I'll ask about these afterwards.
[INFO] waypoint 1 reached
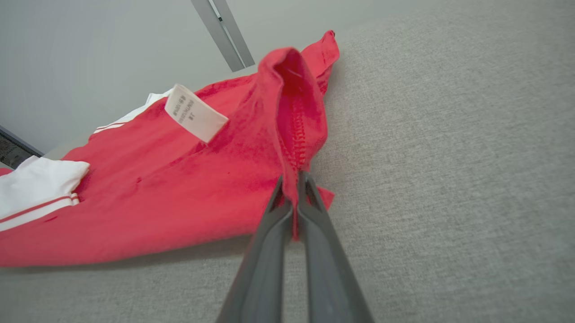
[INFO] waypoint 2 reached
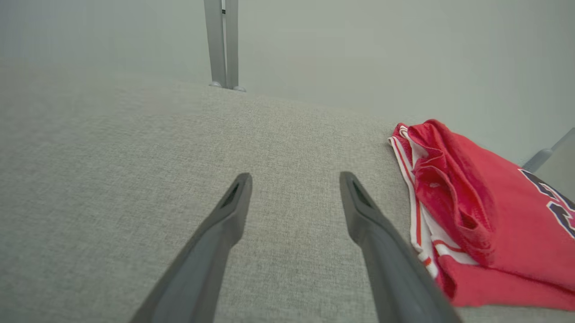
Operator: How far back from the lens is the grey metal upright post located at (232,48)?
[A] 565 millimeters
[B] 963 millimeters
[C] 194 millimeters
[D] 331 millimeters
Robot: [A] 565 millimeters
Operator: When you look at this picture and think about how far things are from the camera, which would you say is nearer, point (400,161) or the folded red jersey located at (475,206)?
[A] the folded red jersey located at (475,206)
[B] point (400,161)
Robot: [A] the folded red jersey located at (475,206)
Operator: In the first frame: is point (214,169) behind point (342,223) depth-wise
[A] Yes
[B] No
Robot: [A] Yes
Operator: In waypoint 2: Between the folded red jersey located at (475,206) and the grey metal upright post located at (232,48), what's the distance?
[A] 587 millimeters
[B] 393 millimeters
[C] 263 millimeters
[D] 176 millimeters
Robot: [A] 587 millimeters
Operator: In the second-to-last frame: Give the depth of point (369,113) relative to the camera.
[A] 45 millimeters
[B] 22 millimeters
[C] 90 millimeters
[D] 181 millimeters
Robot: [D] 181 millimeters
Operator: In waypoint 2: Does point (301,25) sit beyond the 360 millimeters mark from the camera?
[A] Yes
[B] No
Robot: [A] Yes
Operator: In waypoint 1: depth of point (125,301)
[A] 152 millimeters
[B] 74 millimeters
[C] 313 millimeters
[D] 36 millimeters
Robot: [A] 152 millimeters
